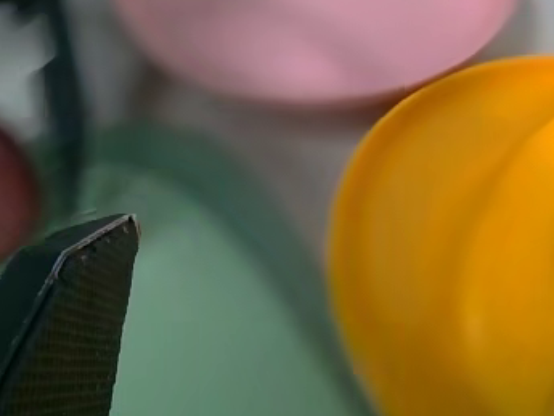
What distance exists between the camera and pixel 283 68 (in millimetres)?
290

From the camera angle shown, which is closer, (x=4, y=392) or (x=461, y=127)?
(x=4, y=392)

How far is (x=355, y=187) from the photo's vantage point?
230 millimetres

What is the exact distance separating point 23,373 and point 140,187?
0.634 feet

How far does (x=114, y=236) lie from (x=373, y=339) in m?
0.126

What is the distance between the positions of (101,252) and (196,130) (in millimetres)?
190

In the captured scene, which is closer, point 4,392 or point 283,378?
point 4,392

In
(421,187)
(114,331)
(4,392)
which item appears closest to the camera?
(4,392)

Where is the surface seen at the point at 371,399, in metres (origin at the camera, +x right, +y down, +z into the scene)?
(0.030, 0.060, 0.201)

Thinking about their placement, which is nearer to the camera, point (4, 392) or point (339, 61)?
point (4, 392)

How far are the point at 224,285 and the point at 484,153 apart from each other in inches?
4.67

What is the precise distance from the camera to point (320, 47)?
29.9cm

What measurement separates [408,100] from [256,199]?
72mm

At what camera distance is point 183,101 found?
0.282 meters

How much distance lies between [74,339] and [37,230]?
15.3 centimetres

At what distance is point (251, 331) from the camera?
21.5 cm

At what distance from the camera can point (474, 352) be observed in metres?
0.207

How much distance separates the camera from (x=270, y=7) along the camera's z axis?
1.044ft

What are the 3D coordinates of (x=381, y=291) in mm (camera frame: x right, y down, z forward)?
(36, 28, 215)

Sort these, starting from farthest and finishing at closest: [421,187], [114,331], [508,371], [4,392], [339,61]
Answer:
[339,61] > [421,187] > [508,371] > [114,331] > [4,392]

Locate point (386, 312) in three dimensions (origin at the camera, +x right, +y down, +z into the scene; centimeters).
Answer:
(3.6, 3.5, 21.0)

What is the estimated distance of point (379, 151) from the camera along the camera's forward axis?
241mm

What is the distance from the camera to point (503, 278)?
0.738 ft
